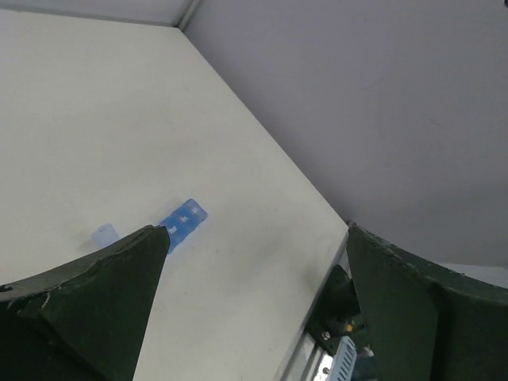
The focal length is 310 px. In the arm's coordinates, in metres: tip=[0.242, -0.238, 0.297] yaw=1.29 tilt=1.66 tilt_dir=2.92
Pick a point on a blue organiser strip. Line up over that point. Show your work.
Blue organiser strip: pixel (184, 220)
Where the gripper would land: (88, 371)
Gap right in the image ≈ 0.053 m
Gap up in the image ≈ 0.206 m
Image right, in the arm's axes = (cos(yaw), sin(yaw)) = (cos(1.29), sin(1.29)) = (0.277, 0.961)
Image up, in the arm's axes = (-sin(yaw), cos(yaw)) = (-0.961, 0.277)
Move = gap right · image right + gap up · image up = 0.053 · (0.277, 0.961) + 0.206 · (-0.961, 0.277) = (-0.183, 0.108) m
Goal = tip + move = (0.242, -0.238) + (-0.183, 0.108) = (0.059, -0.130) m
Distance to move = √((-0.183)² + 0.108²) = 0.212 m
Lined up to begin with (within 0.02 m)? 0.212 ≥ 0.02, so no
